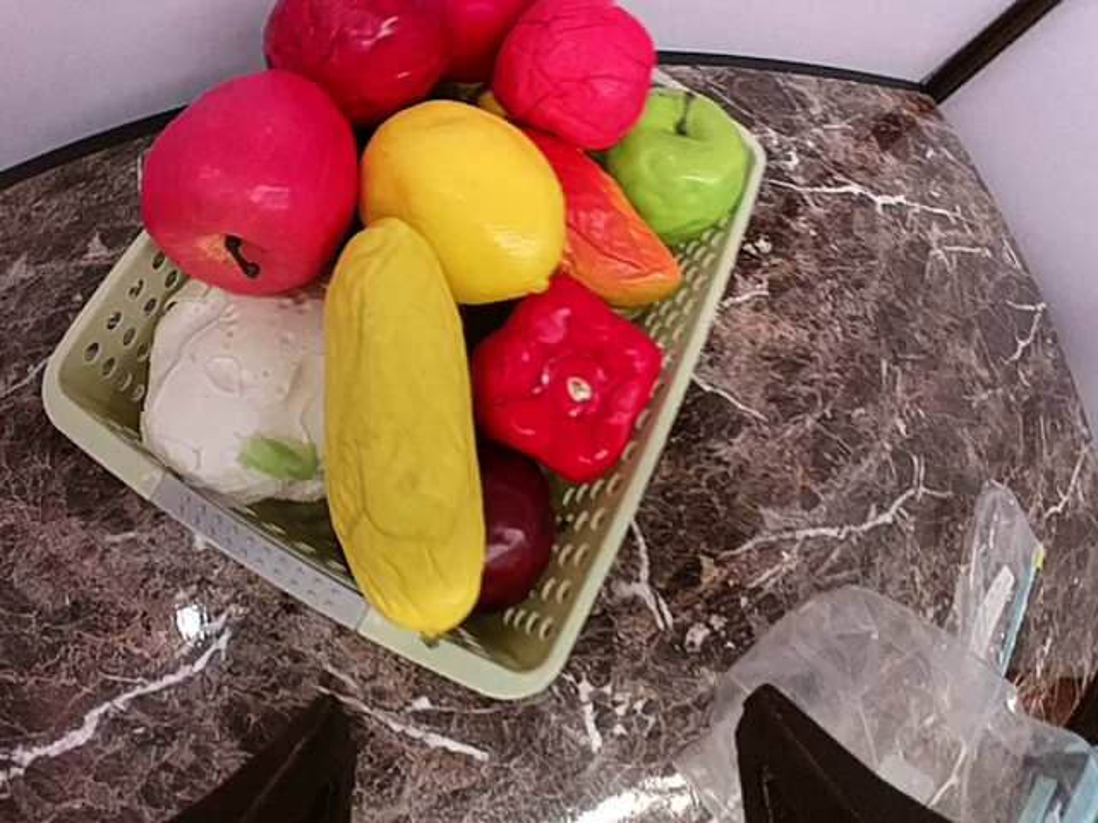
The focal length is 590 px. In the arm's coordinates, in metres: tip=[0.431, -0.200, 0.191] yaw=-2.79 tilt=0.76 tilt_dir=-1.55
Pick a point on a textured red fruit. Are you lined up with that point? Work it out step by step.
Textured red fruit: pixel (577, 59)
Where the gripper would land, going straight down: (462, 663)
Offset right in the picture ≈ 0.027 m
Offset up in the picture ≈ 0.206 m
Picture right, in the arm's axes = (cos(yaw), sin(yaw)) = (cos(-2.79), sin(-2.79)) = (-0.939, -0.344)
Picture up, in the arm's axes = (-sin(yaw), cos(yaw)) = (0.344, -0.939)
Move = offset right × picture right + offset up × picture up = 0.027 × (-0.939, -0.344) + 0.206 × (0.344, -0.939) = (0.046, -0.203) m
Goal = tip + move = (0.431, -0.200) + (0.046, -0.203) = (0.477, -0.403) m
Distance to move = √(0.046² + (-0.203)²) = 0.208 m
Lined up (within 0.02 m)? 0.208 ≥ 0.02, so no
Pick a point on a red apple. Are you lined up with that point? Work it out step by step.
Red apple: pixel (249, 180)
Where the gripper would land, going straight down: (462, 663)
Offset right in the picture ≈ -0.074 m
Offset up in the picture ≈ 0.132 m
Picture right, in the arm's axes = (cos(yaw), sin(yaw)) = (cos(-2.79), sin(-2.79)) = (-0.939, -0.344)
Picture up, in the arm's axes = (-sin(yaw), cos(yaw)) = (0.344, -0.939)
Move = offset right × picture right + offset up × picture up = -0.074 × (-0.939, -0.344) + 0.132 × (0.344, -0.939) = (0.115, -0.098) m
Goal = tip + move = (0.431, -0.200) + (0.115, -0.098) = (0.546, -0.298) m
Distance to move = √(0.115² + (-0.098)²) = 0.151 m
Lined up (within 0.02 m)? 0.151 ≥ 0.02, so no
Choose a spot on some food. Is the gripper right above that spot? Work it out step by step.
Food: pixel (680, 163)
Where the gripper would land, going straight down: (462, 663)
Offset right in the picture ≈ 0.088 m
Offset up in the picture ≈ 0.198 m
Picture right, in the arm's axes = (cos(yaw), sin(yaw)) = (cos(-2.79), sin(-2.79)) = (-0.939, -0.344)
Picture up, in the arm's axes = (-sin(yaw), cos(yaw)) = (0.344, -0.939)
Move = offset right × picture right + offset up × picture up = 0.088 × (-0.939, -0.344) + 0.198 × (0.344, -0.939) = (-0.015, -0.216) m
Goal = tip + move = (0.431, -0.200) + (-0.015, -0.216) = (0.416, -0.416) m
Distance to move = √((-0.015)² + (-0.216)²) = 0.217 m
Lined up (within 0.02 m)? 0.217 ≥ 0.02, so no
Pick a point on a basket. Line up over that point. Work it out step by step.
Basket: pixel (108, 378)
Where the gripper would land, going straight down: (462, 663)
Offset right in the picture ≈ -0.143 m
Offset up in the picture ≈ 0.096 m
Picture right, in the arm's axes = (cos(yaw), sin(yaw)) = (cos(-2.79), sin(-2.79)) = (-0.939, -0.344)
Picture up, in the arm's axes = (-sin(yaw), cos(yaw)) = (0.344, -0.939)
Move = offset right × picture right + offset up × picture up = -0.143 × (-0.939, -0.344) + 0.096 × (0.344, -0.939) = (0.167, -0.041) m
Goal = tip + move = (0.431, -0.200) + (0.167, -0.041) = (0.598, -0.241) m
Distance to move = √(0.167² + (-0.041)²) = 0.172 m
Lined up before the move (within 0.02 m)? 0.172 ≥ 0.02, so no
